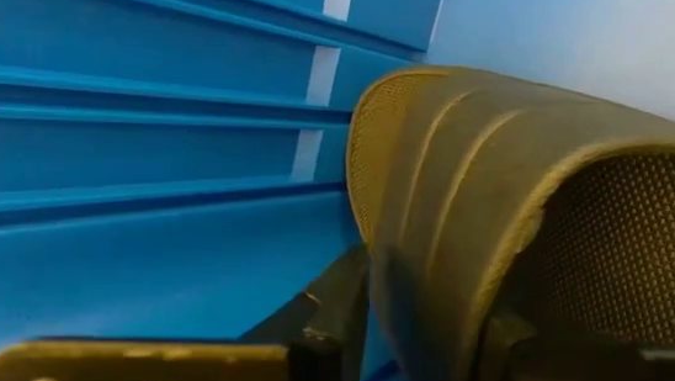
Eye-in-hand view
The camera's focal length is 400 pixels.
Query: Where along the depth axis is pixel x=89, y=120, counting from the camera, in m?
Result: 0.099 metres
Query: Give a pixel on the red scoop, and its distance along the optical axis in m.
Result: Not visible
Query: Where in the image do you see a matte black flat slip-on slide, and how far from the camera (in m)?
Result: x=520, y=225, 0.072 metres
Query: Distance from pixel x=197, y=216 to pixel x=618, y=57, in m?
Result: 0.157 metres
